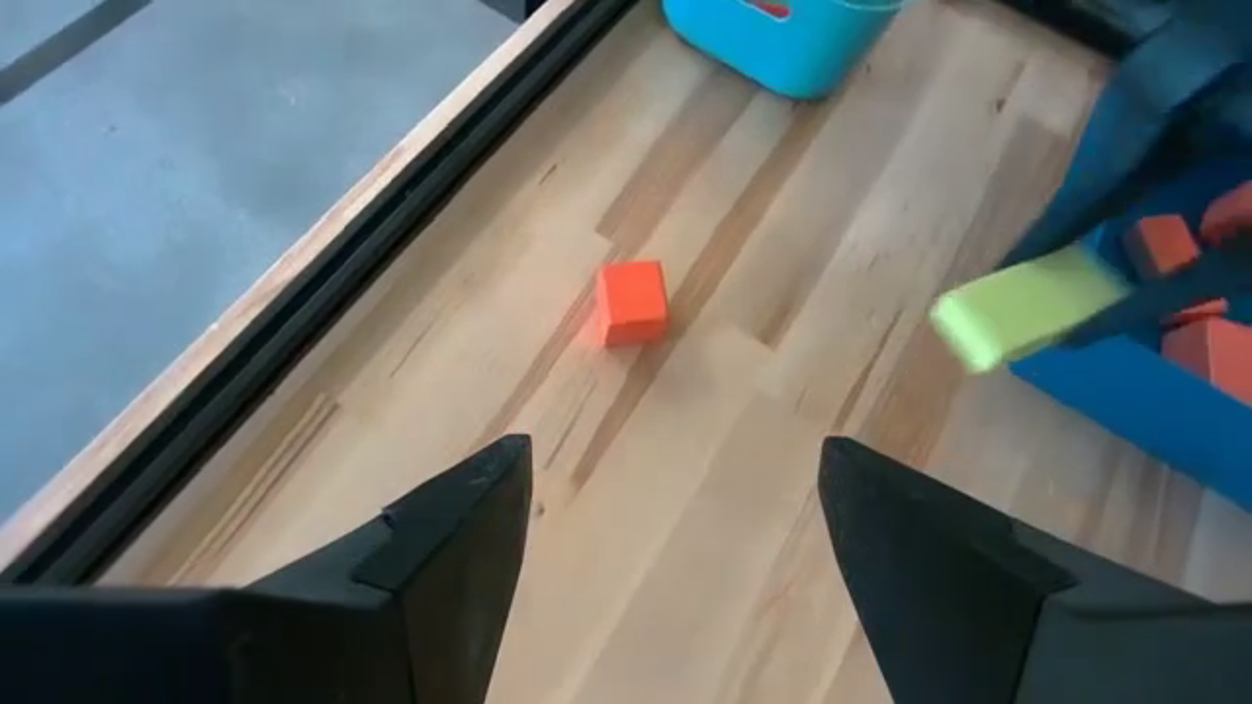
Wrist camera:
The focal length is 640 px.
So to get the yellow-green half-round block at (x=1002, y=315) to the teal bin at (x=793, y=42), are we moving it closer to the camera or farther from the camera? Farther
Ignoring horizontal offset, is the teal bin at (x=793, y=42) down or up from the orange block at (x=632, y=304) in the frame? Up
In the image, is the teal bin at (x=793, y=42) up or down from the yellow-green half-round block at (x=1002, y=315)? Up
